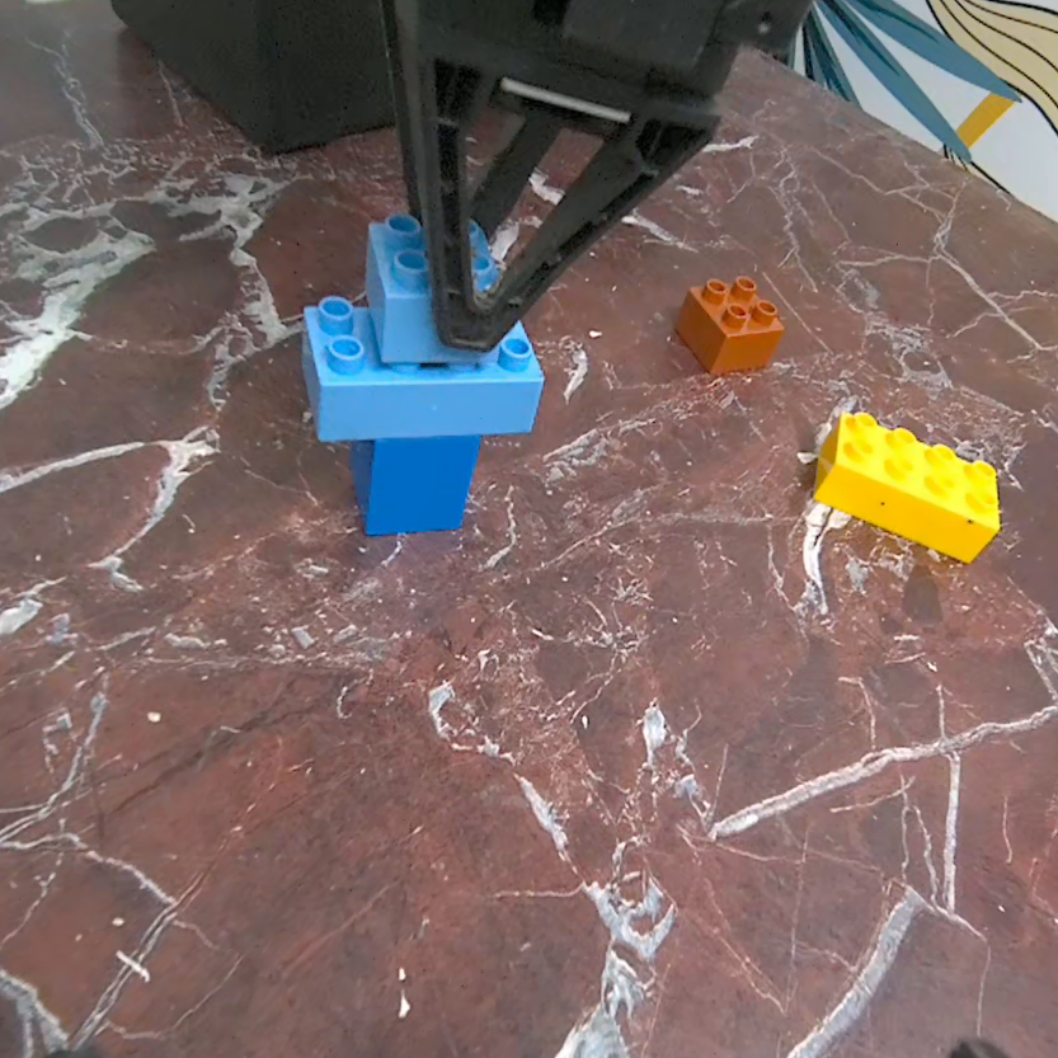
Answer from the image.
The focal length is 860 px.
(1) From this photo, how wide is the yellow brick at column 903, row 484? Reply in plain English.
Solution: About 0.035 m across.
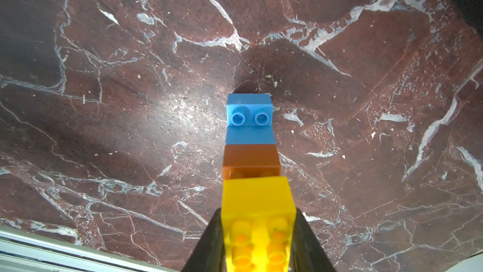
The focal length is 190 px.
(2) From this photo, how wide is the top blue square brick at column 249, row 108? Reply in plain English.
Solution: About 0.031 m across.
